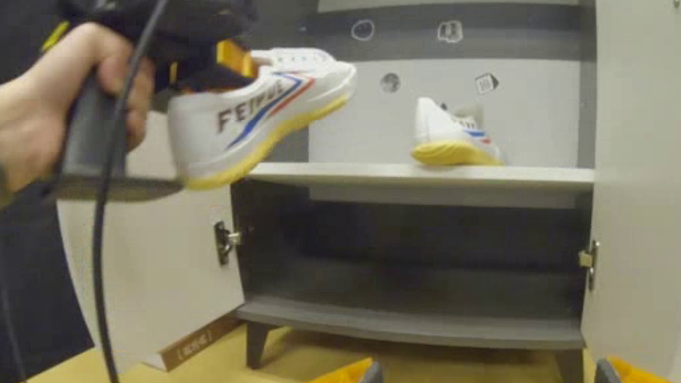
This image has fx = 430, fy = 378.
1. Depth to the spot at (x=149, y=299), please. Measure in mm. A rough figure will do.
434mm
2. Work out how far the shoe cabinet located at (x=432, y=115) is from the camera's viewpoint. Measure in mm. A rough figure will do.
439mm
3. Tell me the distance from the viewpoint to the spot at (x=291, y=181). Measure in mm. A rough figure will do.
653mm
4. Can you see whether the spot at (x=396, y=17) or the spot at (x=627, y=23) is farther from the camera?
The spot at (x=396, y=17)
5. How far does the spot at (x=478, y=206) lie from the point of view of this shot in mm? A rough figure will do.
689mm
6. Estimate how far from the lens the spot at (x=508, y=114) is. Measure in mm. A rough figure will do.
683mm
